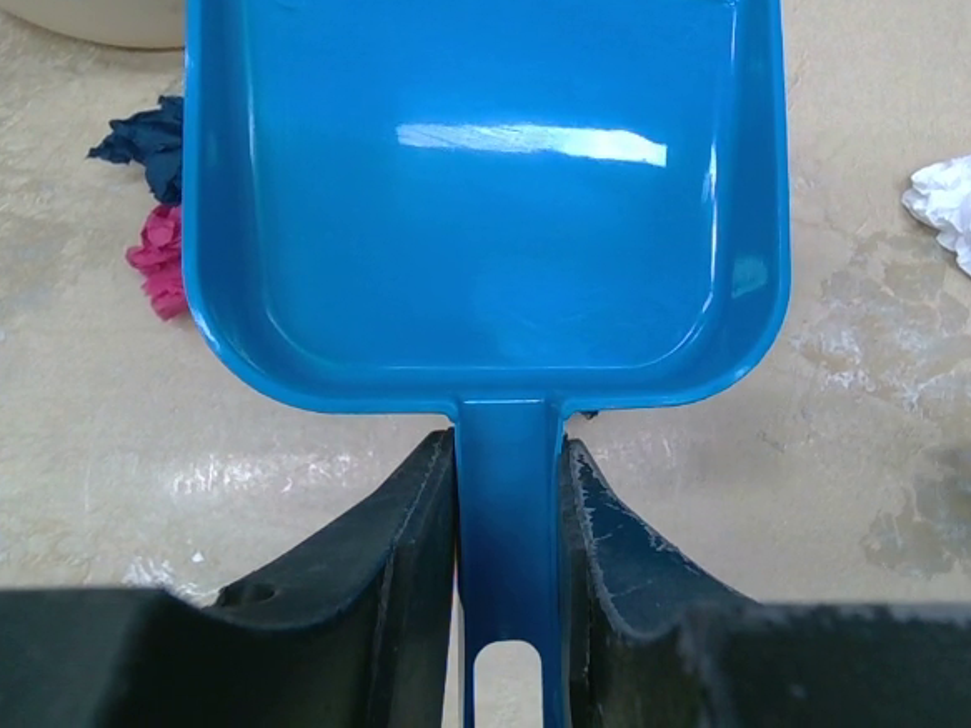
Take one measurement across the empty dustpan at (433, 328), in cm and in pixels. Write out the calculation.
True span ≈ 10.7 cm
Endpoints: (199, 328), (780, 328)
Span in the image = 780 - 199 = 581 px
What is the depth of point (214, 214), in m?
0.13
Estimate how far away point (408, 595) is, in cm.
8.7
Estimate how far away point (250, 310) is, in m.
0.14
